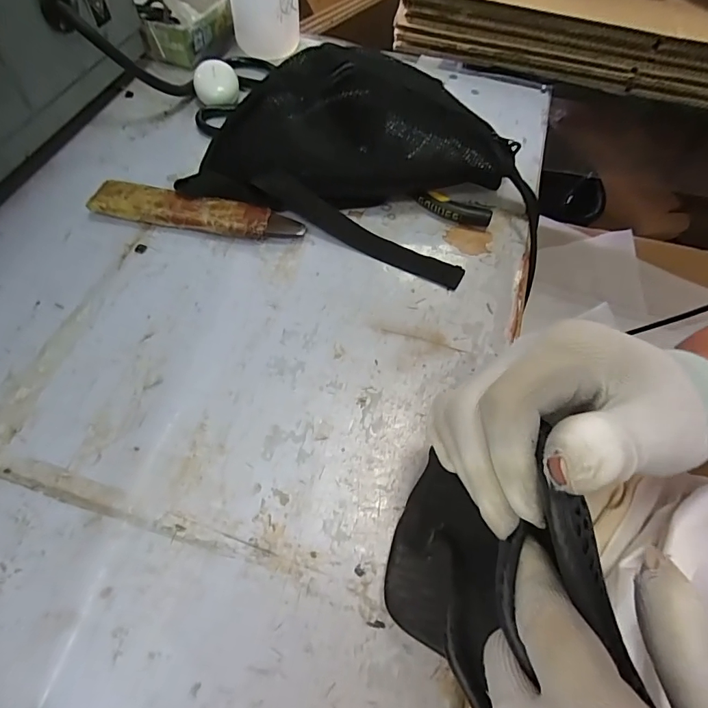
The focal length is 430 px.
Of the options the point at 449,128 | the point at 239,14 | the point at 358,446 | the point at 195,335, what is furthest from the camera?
the point at 239,14

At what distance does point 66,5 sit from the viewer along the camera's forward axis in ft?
1.27

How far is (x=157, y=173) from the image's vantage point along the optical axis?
42.4 centimetres

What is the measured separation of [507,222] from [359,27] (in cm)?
72.1

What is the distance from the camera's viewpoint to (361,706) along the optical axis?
228 mm

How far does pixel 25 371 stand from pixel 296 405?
19.7cm

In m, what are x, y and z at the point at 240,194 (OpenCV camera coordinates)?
(-0.101, -0.142, 0.386)

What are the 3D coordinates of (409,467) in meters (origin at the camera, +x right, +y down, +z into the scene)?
(0.038, 0.076, 0.292)

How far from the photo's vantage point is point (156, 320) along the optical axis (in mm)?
339

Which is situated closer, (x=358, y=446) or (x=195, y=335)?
(x=358, y=446)

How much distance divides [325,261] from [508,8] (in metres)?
0.38

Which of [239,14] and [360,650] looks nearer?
[360,650]

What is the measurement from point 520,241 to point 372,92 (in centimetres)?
18.6

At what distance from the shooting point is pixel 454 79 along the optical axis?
534 mm

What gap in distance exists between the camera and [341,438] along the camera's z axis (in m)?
0.30

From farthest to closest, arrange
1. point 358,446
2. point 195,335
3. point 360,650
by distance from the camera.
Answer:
point 195,335, point 358,446, point 360,650

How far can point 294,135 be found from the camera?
39.2 cm

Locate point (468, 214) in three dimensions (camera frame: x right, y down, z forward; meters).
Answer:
(0.105, -0.128, 0.398)

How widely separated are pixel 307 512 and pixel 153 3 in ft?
2.03

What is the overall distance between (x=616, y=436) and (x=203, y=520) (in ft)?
0.76

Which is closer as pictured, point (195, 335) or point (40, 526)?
point (40, 526)

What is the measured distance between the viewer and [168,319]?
1.119 ft

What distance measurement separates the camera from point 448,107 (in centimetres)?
38.3
